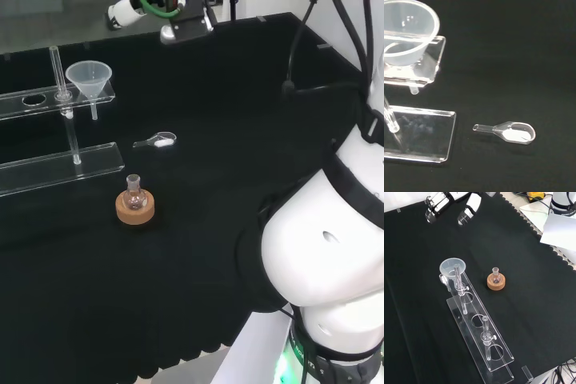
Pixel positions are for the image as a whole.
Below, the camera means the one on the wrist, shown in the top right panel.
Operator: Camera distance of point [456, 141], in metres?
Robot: It's 0.414m away.
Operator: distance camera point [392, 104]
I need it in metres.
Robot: Roughly 0.459m from the viewpoint.
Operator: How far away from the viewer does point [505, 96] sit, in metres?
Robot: Depth: 0.476m.
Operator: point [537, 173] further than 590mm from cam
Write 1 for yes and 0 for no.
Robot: 0
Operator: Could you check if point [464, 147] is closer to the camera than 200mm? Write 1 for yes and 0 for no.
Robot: 0
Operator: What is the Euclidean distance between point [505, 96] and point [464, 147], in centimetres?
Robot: About 13.2cm.
